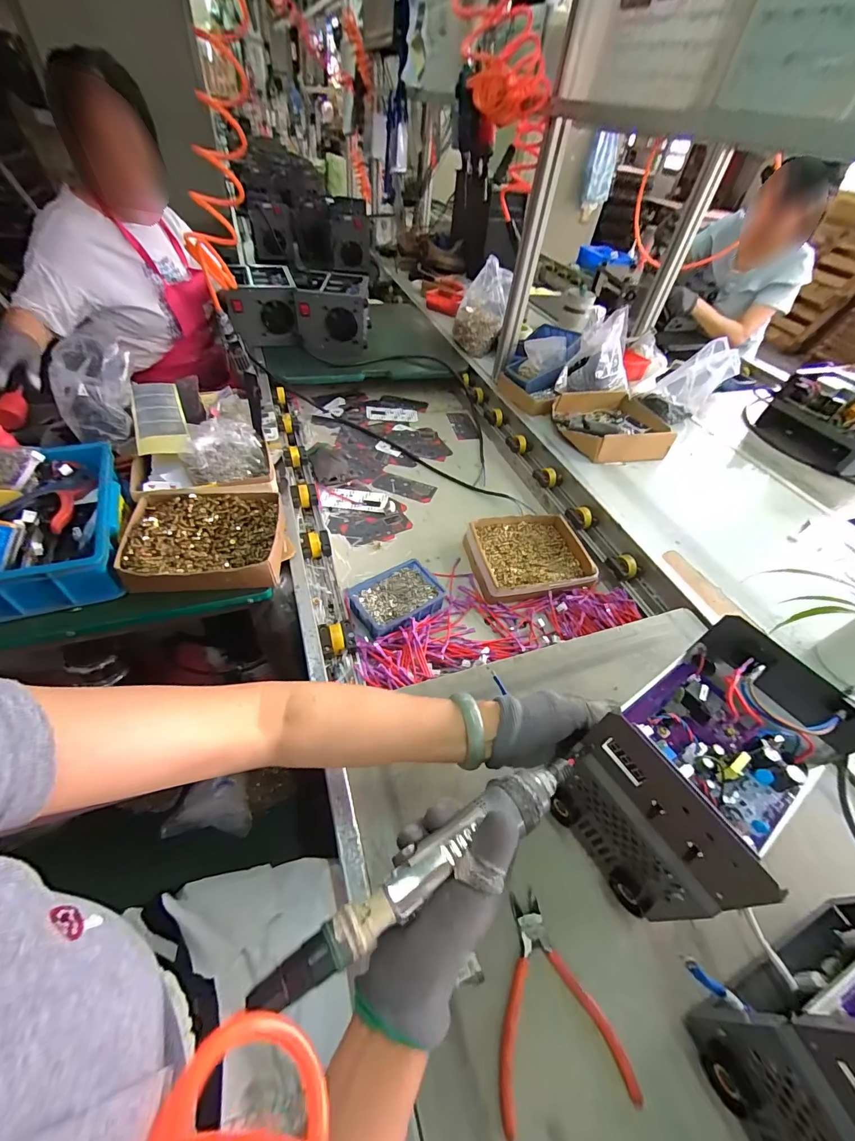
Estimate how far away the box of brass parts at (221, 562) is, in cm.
65.0
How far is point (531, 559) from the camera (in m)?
0.80
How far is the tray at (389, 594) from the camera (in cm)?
71.6
